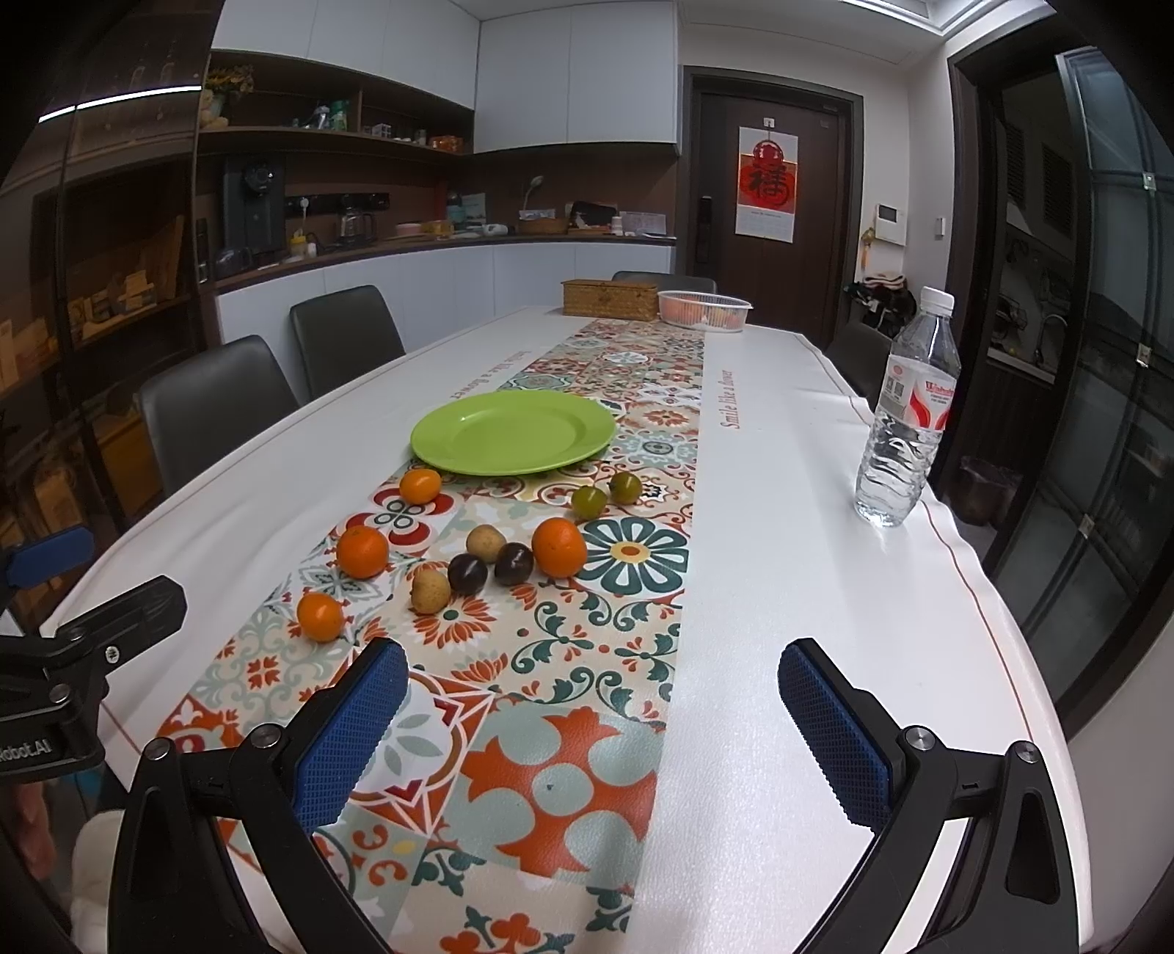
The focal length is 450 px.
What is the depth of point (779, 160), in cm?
179.9
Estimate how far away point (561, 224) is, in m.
2.005
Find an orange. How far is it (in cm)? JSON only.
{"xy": [560, 551], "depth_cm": 28.9}
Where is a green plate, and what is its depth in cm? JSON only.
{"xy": [503, 432], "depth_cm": 49.7}
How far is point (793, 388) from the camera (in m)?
0.707
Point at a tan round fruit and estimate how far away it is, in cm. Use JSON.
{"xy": [430, 588], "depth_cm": 26.5}
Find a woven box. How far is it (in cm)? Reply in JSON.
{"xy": [585, 296], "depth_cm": 116.0}
